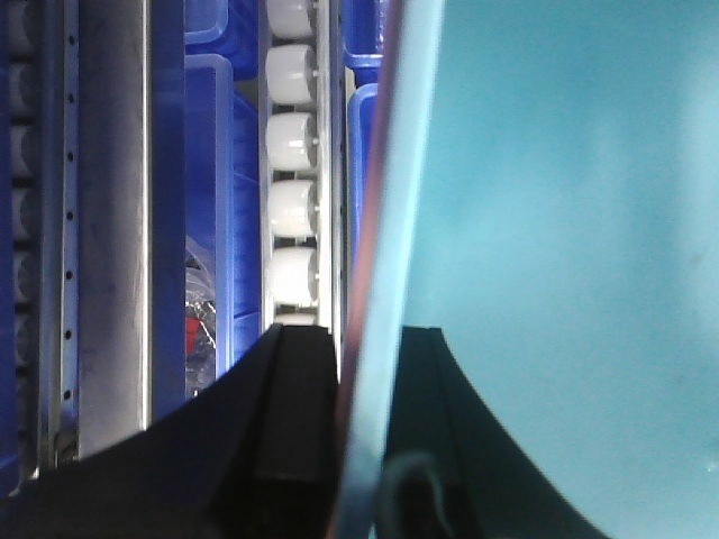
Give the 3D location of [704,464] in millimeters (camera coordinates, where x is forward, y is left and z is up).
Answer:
(170, -110, -67)

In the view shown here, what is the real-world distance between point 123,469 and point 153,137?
23.8 centimetres

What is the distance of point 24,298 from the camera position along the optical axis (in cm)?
30.2

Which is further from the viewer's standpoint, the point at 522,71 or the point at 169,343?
the point at 169,343

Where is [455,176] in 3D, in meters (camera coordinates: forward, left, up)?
(0.169, -0.033, 0.021)

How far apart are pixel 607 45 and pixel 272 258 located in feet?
0.622

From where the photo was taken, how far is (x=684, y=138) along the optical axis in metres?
0.163

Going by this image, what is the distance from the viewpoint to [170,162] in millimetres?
285

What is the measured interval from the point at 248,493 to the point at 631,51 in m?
0.164

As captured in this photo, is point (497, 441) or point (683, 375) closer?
point (497, 441)

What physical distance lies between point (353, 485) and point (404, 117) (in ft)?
0.178

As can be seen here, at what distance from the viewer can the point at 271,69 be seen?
11.73 inches

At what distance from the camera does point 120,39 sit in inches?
10.87

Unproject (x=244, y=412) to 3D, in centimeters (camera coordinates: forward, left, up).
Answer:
(8.0, 1.5, -2.4)

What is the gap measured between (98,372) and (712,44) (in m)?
0.276

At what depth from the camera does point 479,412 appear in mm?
84

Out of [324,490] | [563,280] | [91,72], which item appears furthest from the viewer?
[91,72]

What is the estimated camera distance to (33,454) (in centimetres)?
30.1

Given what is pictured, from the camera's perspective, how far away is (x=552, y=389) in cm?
16.6

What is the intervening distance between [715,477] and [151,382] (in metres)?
0.230

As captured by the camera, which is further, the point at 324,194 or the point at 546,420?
the point at 324,194

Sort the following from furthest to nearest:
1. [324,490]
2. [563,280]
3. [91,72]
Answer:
1. [91,72]
2. [563,280]
3. [324,490]

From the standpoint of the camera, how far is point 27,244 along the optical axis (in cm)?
30.4
